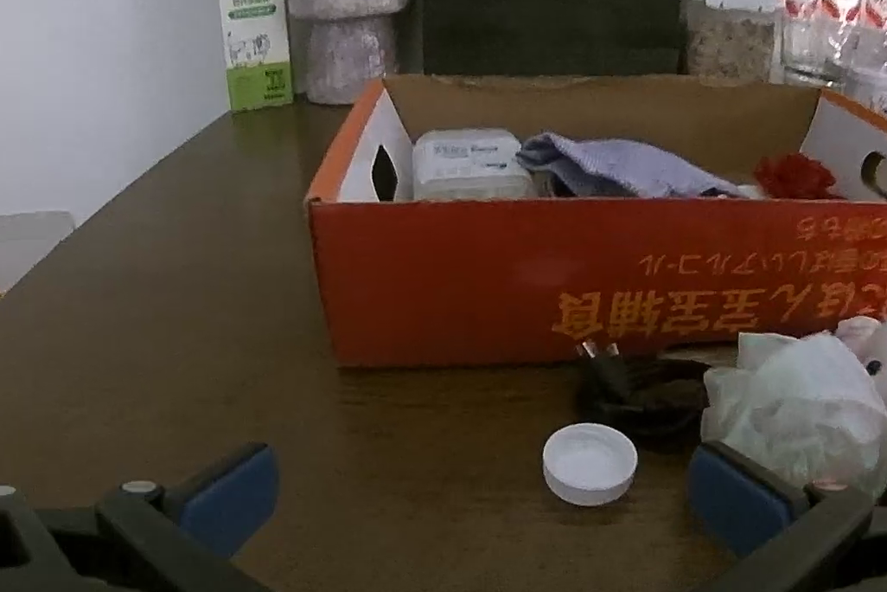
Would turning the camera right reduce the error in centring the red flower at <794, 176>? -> Yes
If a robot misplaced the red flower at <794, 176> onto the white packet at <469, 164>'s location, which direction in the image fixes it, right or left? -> Right
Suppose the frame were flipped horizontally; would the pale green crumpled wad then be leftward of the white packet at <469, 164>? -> Yes
